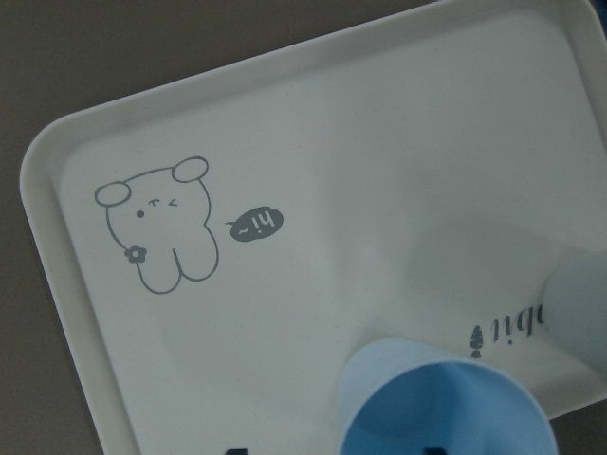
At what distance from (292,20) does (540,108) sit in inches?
5.60

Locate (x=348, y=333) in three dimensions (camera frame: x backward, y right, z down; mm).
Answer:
(-232, 23, 54)

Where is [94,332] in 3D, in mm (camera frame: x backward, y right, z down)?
(-225, -107, 52)

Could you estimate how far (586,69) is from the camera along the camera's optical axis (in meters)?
0.239

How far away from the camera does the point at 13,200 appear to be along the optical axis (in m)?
0.228

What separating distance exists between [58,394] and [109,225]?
0.299 feet

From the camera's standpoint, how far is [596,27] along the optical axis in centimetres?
23.1

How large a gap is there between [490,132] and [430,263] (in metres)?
0.078

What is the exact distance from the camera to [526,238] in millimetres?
237

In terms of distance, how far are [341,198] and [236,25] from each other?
108 mm

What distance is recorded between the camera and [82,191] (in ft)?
0.746

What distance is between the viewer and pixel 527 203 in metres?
0.238

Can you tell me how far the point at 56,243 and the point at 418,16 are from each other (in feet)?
0.725

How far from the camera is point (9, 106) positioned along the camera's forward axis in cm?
22.9

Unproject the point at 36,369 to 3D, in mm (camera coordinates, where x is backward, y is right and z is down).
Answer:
(-225, -137, 71)

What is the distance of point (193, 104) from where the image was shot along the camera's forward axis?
0.755 feet

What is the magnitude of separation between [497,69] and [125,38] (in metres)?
0.200

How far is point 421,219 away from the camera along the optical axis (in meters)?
0.236
